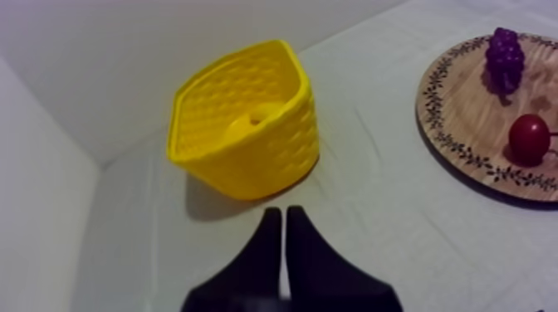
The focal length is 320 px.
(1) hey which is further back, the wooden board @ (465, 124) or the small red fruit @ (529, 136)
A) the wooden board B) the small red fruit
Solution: A)
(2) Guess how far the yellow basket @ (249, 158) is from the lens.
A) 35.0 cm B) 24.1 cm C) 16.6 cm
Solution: A)
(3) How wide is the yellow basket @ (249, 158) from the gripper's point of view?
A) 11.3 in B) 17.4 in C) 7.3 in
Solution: C)
